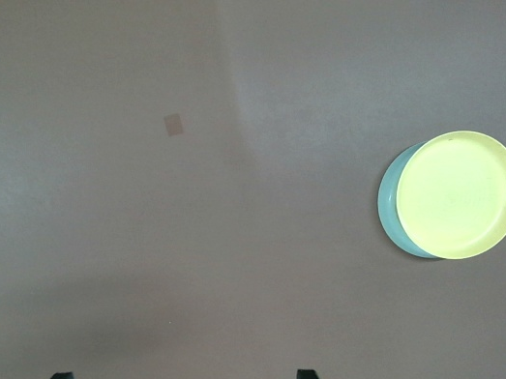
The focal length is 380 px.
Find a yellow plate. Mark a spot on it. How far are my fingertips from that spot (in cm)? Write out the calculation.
Where the fingertips would meet: pixel (187, 377), depth ≈ 16.4 cm
Yellow plate: pixel (458, 183), depth ≈ 55.2 cm
Forward = object depth - fingertip depth = 55.2 - 16.4 = 38.8 cm
Right of the fingertips ≈ 37.7 cm
Down from the fingertips ≈ -14.1 cm
Straight-line distance = √(forward² + right² + down²) = √(38.8² + 37.7² + (-14.1)²) = 55.9 cm
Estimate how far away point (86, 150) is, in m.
0.564
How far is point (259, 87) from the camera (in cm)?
55.3
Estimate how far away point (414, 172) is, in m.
0.552
